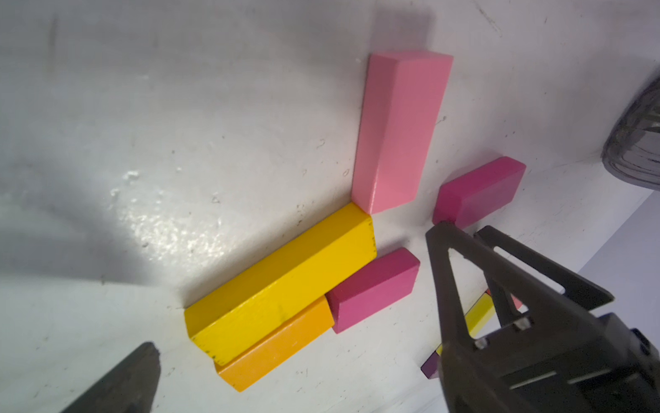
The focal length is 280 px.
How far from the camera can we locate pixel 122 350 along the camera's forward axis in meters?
0.11

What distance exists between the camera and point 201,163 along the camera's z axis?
3.48 inches

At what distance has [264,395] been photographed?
18.9 cm

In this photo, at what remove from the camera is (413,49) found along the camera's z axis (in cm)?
11.2

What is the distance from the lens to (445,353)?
9.9cm

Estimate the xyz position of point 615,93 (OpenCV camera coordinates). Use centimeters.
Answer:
(22.7, -8.5, 24.7)

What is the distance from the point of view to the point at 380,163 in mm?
115

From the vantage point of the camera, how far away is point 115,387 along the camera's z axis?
0.228 ft

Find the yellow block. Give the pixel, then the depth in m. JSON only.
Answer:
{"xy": [281, 286], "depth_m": 0.119}

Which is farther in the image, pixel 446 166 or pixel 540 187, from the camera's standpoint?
pixel 540 187

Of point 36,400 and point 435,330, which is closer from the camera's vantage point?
point 36,400

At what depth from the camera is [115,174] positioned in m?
0.08

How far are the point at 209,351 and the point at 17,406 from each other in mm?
70

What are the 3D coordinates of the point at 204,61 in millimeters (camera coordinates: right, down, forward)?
(-35, -38, 75)

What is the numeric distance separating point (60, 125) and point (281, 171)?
66 millimetres

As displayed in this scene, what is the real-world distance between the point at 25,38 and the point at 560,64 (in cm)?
23.9

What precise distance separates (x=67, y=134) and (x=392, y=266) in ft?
0.52

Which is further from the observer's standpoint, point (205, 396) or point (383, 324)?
point (383, 324)
